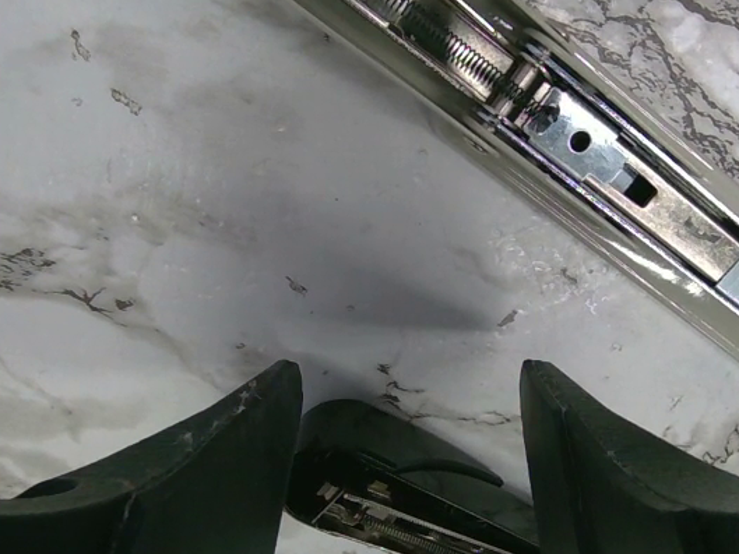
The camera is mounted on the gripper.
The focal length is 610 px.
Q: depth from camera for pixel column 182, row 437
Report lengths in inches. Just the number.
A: 3.8
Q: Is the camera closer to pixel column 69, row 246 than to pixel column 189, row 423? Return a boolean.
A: False
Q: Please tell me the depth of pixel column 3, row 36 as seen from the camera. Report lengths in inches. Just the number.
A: 5.0
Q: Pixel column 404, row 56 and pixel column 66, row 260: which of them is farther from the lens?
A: pixel column 66, row 260
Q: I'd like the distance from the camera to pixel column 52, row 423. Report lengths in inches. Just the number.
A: 6.5
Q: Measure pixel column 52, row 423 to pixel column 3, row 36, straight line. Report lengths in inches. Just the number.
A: 3.7
